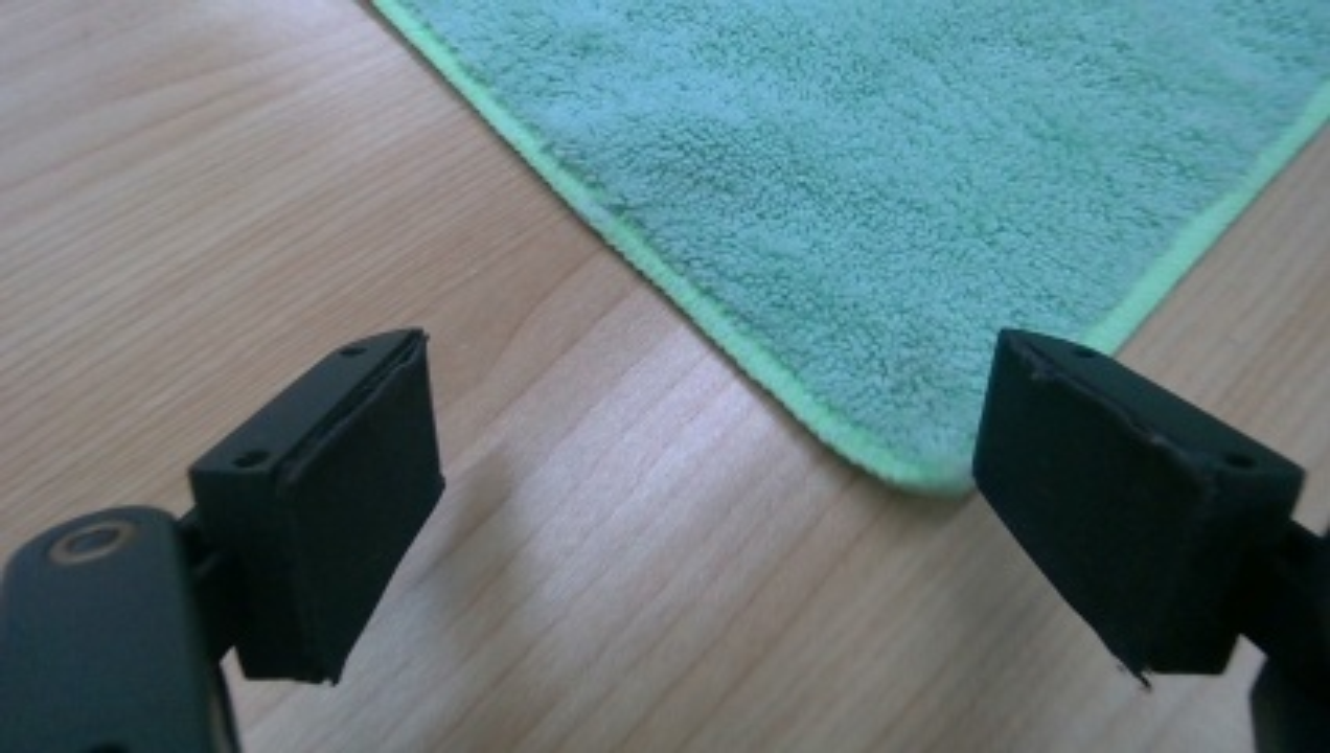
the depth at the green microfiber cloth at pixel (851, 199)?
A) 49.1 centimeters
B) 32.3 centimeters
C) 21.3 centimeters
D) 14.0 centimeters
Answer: D
